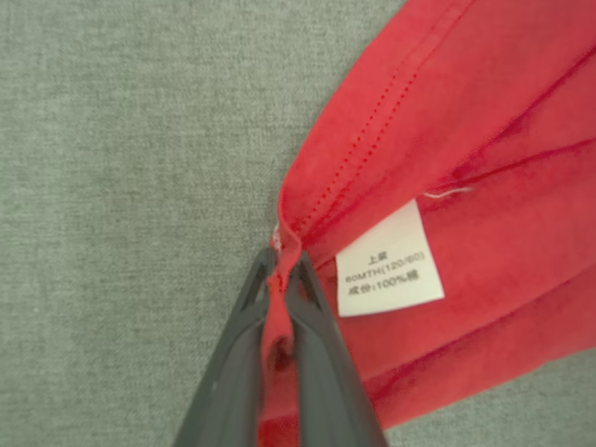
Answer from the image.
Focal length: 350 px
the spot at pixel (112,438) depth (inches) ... 3.6
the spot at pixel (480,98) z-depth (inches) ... 4.0
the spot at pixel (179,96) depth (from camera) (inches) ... 3.7
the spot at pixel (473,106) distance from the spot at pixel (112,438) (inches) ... 5.5
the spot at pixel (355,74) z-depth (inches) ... 4.0
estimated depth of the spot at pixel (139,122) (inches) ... 3.6
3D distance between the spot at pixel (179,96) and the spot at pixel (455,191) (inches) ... 3.3
